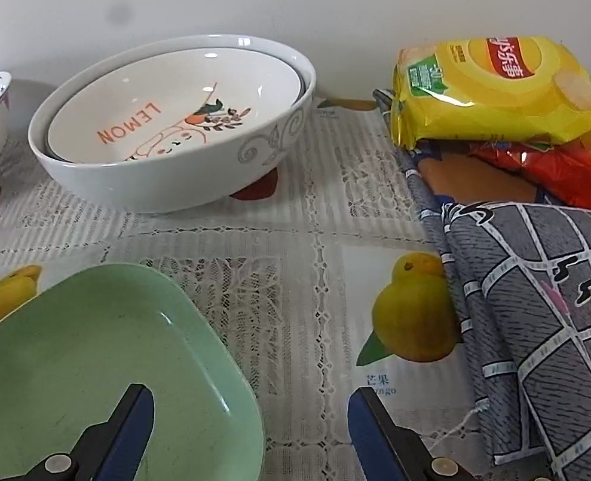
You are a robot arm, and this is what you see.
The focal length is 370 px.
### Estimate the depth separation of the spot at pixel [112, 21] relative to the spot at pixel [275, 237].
The spot at pixel [112, 21] is farther by 5.4 centimetres.

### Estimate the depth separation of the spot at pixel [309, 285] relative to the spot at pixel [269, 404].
The spot at pixel [309, 285] is farther by 4.1 centimetres.

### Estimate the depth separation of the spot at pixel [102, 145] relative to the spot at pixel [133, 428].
The spot at pixel [102, 145] is farther by 16.9 centimetres.

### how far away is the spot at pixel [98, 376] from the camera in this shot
I'd estimate 15.6 centimetres.

